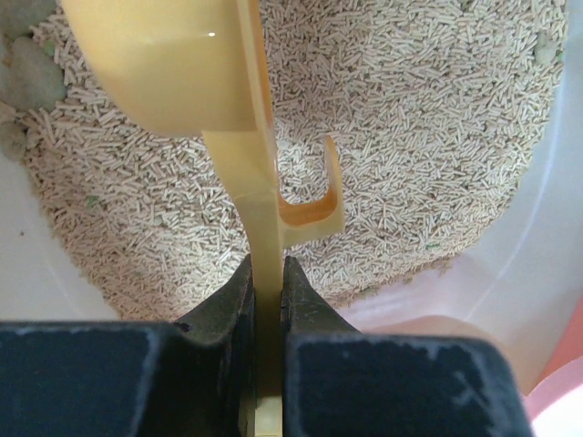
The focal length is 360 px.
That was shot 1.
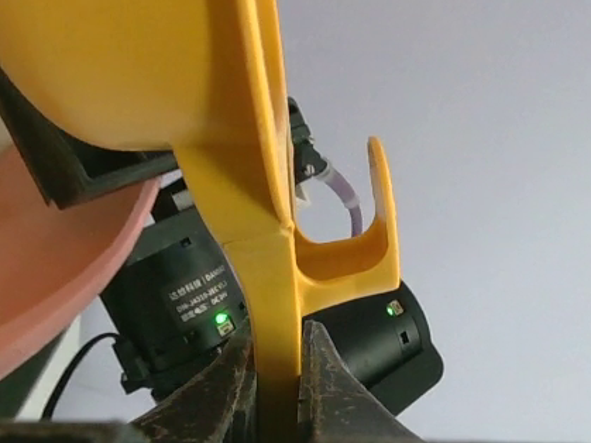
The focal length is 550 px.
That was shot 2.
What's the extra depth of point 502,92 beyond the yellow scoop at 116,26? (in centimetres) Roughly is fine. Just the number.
40

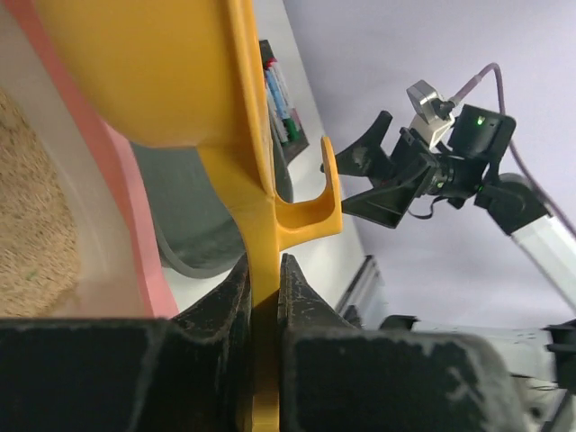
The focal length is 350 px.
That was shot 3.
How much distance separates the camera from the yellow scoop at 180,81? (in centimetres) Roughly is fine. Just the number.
6

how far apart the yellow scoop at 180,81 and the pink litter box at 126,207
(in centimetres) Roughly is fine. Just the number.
20

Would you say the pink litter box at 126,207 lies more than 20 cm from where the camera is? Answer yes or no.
yes

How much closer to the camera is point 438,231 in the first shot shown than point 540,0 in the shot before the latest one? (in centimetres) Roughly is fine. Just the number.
21

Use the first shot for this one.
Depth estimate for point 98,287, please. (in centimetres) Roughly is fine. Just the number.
20

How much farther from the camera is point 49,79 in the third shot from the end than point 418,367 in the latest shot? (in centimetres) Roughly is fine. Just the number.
10

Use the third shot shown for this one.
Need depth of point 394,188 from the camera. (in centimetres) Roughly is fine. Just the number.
42

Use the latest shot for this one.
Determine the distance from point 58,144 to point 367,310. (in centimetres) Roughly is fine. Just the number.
73

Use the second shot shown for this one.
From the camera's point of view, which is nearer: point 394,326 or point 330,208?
point 394,326

